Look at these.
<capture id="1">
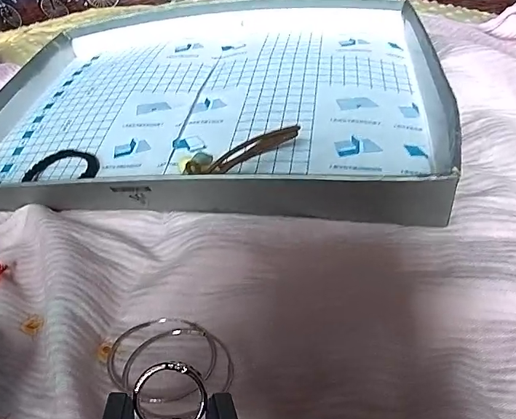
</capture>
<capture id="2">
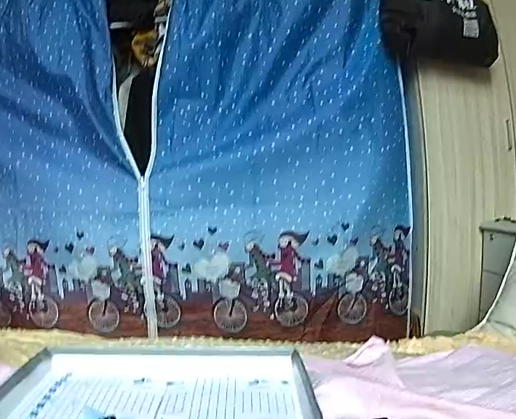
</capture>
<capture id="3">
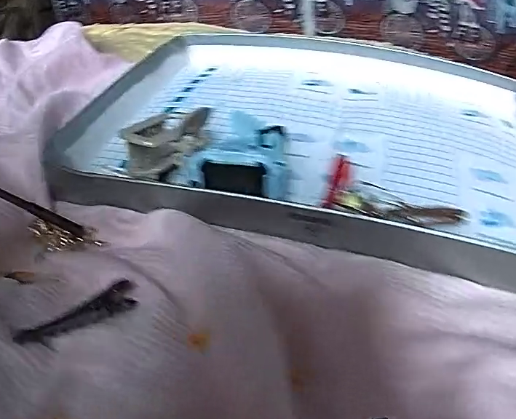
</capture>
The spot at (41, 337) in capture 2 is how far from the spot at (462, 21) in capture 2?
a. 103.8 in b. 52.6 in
b
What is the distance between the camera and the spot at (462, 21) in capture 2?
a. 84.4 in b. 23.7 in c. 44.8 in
c
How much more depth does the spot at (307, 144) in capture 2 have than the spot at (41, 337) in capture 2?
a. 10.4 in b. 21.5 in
b
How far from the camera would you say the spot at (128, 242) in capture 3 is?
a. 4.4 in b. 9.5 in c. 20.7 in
b
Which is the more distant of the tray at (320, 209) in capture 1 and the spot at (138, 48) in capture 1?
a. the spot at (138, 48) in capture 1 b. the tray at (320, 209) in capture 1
a
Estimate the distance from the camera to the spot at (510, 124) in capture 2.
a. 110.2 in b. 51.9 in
b
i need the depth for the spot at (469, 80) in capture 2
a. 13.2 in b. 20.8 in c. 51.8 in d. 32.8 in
c
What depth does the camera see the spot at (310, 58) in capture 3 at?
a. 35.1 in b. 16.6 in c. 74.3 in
b
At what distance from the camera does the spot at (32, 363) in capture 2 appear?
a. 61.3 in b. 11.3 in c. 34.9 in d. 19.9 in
d
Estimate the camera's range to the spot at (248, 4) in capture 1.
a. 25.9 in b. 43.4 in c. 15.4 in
c
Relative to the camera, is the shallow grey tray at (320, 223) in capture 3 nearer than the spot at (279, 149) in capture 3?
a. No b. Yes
b
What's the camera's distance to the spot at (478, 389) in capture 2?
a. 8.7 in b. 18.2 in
b
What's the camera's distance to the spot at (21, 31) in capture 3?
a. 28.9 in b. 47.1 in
b
